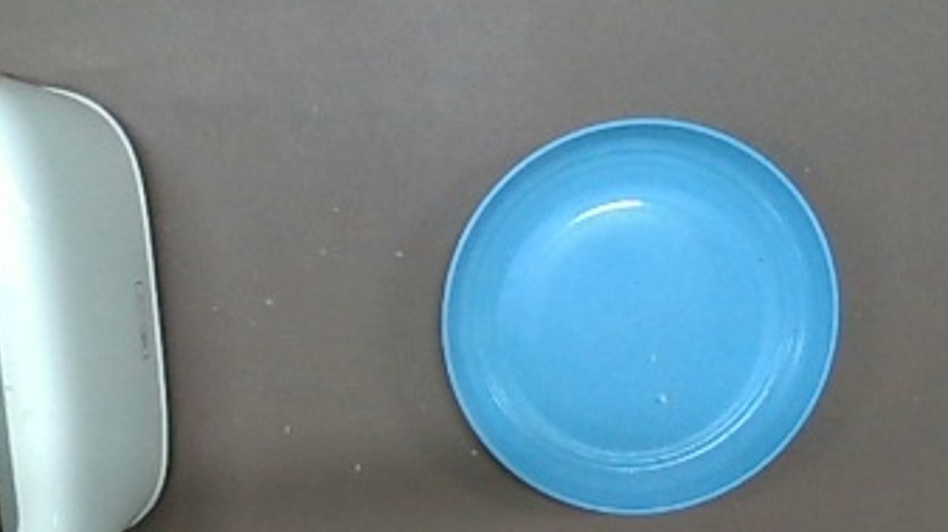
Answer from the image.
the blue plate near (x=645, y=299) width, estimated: 19.8 cm.
